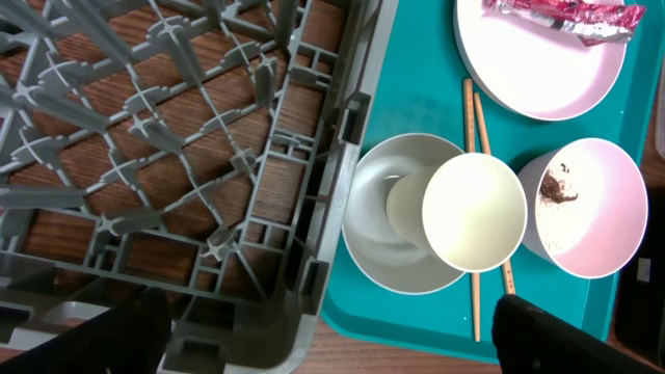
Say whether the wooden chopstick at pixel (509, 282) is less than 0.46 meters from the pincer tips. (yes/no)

yes

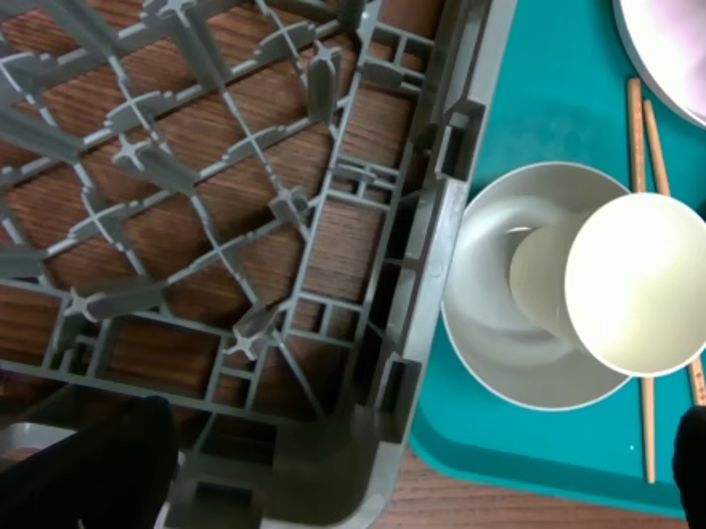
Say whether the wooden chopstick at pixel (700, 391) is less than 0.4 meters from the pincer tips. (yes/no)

yes

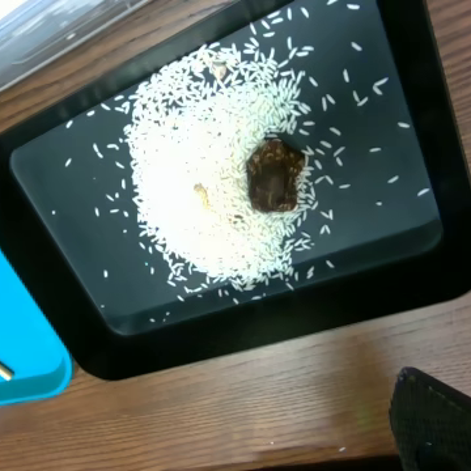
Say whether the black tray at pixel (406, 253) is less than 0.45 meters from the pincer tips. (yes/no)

yes

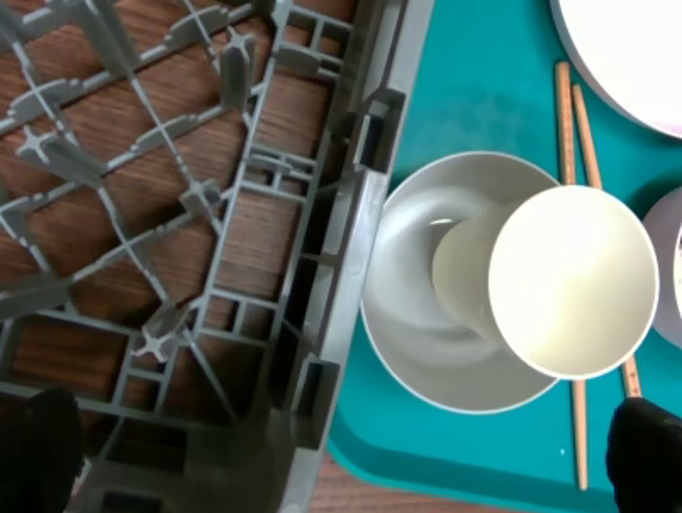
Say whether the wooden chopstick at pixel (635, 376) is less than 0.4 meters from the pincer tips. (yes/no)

yes

